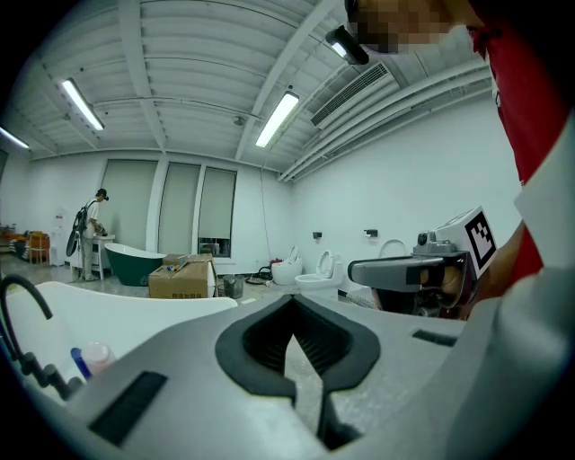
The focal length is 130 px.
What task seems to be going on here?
Collecting gripper data in a mock bathroom
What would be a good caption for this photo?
A wide-angle gripper view of a white room with bathroom fixtures and two people in it.
Measure the straight-line distance from the spot at pixel (206, 128) to the spot at pixel (407, 180). Measure in m. A rough figure will do. Tell me briefly.
roughly 3.4 m
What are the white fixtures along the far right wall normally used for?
Going to the toilet
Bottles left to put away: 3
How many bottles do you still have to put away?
3 bottles
How far away from the viewer does the ceiling tube near (277, 117) sit in m? A rough figure will do. Tell me briefly.
Close to 1.6 m.
